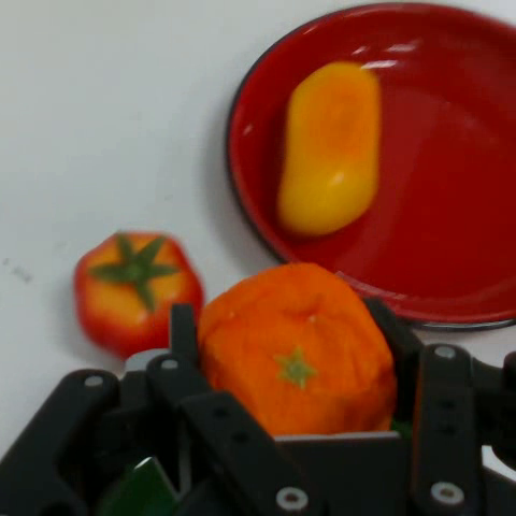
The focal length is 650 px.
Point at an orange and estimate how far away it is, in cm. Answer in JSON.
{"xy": [298, 348], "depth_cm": 16.1}
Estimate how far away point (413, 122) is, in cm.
46.0
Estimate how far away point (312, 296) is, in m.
0.174
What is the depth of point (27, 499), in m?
0.101
